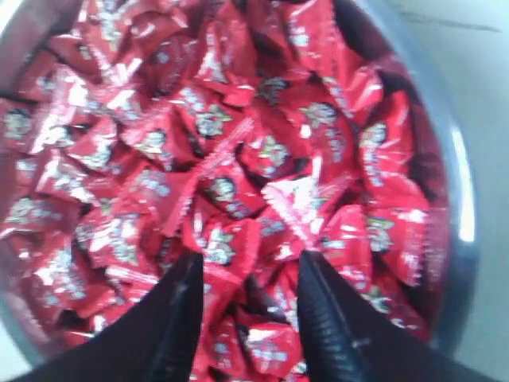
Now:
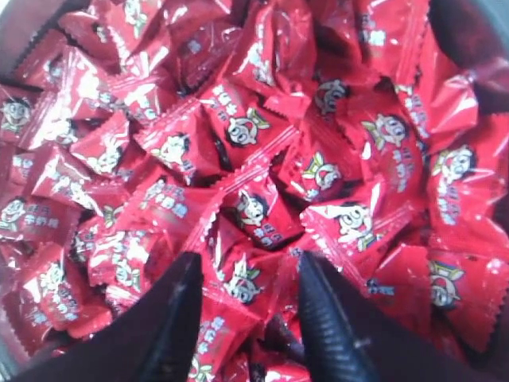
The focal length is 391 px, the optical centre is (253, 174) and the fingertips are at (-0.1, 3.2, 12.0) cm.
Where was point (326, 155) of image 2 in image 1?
[276, 137]
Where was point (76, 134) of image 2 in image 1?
[71, 138]
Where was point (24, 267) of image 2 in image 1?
[34, 256]
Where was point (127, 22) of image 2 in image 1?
[104, 39]
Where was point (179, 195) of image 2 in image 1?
[161, 178]
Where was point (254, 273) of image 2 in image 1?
[228, 237]
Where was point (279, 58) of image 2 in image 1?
[226, 59]
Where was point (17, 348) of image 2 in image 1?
[33, 330]
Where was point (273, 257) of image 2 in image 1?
[242, 223]
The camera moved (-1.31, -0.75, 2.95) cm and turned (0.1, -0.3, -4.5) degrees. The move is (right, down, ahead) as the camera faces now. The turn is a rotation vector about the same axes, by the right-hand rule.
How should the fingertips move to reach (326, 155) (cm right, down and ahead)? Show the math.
In image 1: (276, 137)
Lens distortion: small
Without the rotation = (276, 137) rotated by (-0.1, 0.3, 4.5) degrees = (281, 140)
Parallax in x = 281 - 326 = -45 px
Pixels from centre = 281 - 253 = 28 px
Depth = (focal length · move right - pixels from centre · move ahead) / parallax = (391 · (-1.31) - 28 · 2.95) / (-45) = (-512.21 - 82.6) / (-45) = -594.81 / (-45) = 13.2 cm
Right of the camera = (x - centre x) · depth / focal length = (326 - 253) · 13.2 / 391 = 2.5 cm
Down from the camera = (y - centre y) · depth / focal length = (155 - 174) · 13.2 / 391 = -0.6 cm
From the fingertips = (right, down, depth) - fingertips = (2.5, -0.6, 13.2) - (-0.1, 3.2, 12.0) = (2.6, -3.8, 1.2) cm
Between the fingers? no
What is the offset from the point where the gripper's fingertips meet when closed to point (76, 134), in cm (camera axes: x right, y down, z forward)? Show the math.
In image 1: (71, 138)
Lens distortion: small
Without the rotation = (71, 138) rotated by (-0.1, 0.3, 4.5) degrees = (77, 125)
Parallax in y = 125 - 134 = -9 px, too small to triangulate
Estimated depth ≈ 17.0 cm
Right of the camera = (x - centre x) · depth / focal length = (76 - 253) · 17.0 / 391 = -7.7 cm
Down from the camera = (y - centre y) · depth / focal length = (134 - 174) · 17.0 / 391 = -1.7 cm
From the fingertips = (right, down, depth) - fingertips = (-7.7, -1.7, 17.0) - (-0.1, 3.2, 12.0) = (-7.6, -4.9, 5.0) cm
Between the fingers? no
